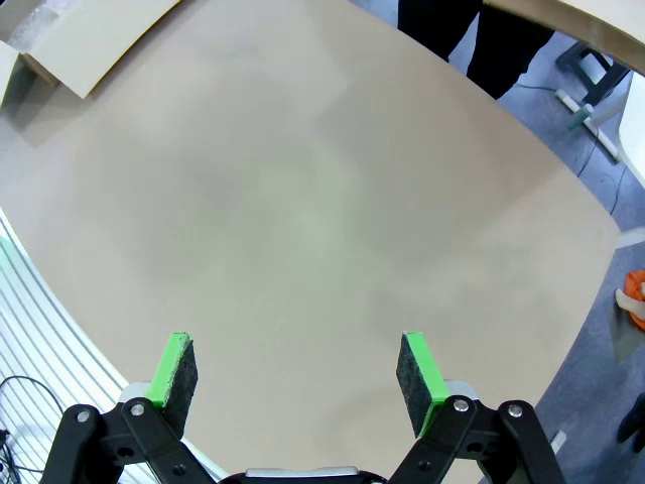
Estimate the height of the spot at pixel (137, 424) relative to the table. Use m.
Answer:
It's 0.307 m up.
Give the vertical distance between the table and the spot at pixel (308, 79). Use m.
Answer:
Its height is 0.000 m.
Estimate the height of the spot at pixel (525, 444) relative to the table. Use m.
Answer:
Its height is 0.317 m.
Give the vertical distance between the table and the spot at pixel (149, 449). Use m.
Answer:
Its height is 0.314 m.
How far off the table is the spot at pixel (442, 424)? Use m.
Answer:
Its height is 0.305 m.
